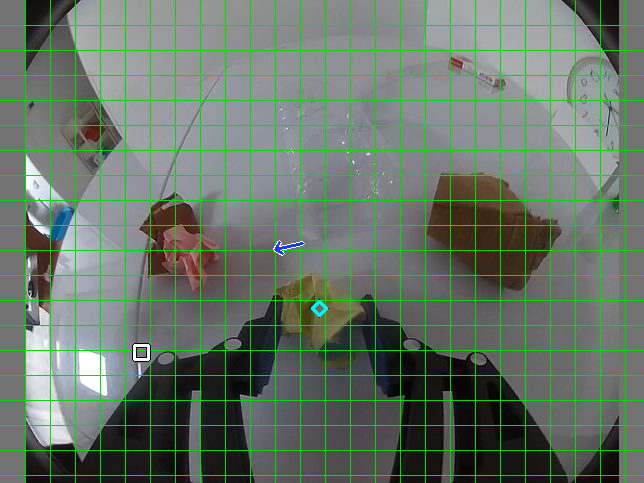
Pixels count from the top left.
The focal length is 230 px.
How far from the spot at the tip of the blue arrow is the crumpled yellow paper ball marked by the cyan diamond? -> 6.1 centimeters
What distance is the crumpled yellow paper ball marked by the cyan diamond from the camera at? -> 11.0 centimeters
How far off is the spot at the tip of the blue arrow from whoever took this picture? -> 15.5 centimeters
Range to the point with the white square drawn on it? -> 12.1 centimeters
